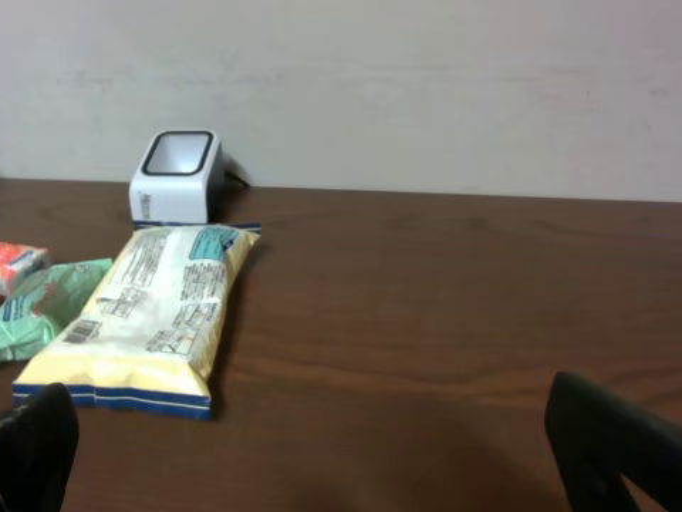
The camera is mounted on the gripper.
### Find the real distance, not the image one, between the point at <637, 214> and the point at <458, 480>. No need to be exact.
44 cm

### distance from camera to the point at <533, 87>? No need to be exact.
53 cm

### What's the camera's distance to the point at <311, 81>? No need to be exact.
54 cm

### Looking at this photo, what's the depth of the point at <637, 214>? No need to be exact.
56 cm

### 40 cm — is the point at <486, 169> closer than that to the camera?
nope

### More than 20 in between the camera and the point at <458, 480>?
nope

